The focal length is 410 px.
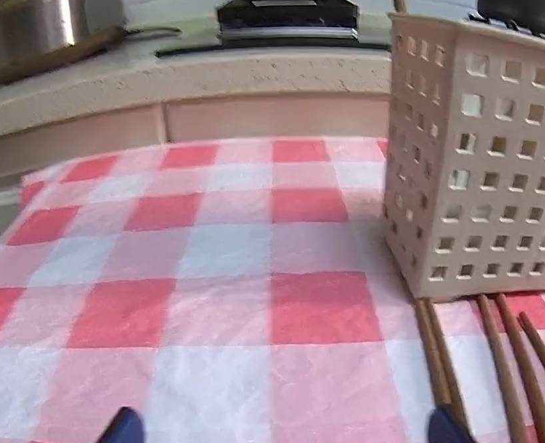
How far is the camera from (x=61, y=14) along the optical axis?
56.2 centimetres

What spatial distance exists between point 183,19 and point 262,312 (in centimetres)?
91.3

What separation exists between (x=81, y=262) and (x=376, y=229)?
0.208 meters

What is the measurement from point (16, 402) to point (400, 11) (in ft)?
0.949

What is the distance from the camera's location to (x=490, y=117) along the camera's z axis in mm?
157

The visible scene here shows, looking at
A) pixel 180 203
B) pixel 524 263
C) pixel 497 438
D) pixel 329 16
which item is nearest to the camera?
pixel 497 438

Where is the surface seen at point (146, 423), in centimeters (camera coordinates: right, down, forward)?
(-5.6, 8.5, 15.5)

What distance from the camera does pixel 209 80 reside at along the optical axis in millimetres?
404

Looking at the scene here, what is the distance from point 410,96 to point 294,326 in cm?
13.3

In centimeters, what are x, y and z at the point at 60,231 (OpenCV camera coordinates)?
(-17.5, 0.2, 30.8)

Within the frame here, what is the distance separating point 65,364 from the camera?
18.5cm

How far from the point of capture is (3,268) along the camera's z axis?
0.268 metres

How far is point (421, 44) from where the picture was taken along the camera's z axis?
6.80 inches

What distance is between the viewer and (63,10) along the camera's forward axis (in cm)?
56.0

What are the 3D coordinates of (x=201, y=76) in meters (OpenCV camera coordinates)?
(-0.073, -0.152, 0.402)

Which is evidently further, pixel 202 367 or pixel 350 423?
pixel 202 367

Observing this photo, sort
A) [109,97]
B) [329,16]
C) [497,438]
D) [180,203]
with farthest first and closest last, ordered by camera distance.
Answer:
[329,16] → [109,97] → [180,203] → [497,438]

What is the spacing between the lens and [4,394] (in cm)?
16.7

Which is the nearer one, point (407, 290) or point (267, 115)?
point (407, 290)

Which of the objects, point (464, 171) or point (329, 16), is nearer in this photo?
point (464, 171)

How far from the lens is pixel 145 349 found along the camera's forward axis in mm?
193

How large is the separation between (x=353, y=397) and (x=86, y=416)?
12.3cm

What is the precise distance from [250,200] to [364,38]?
0.394m
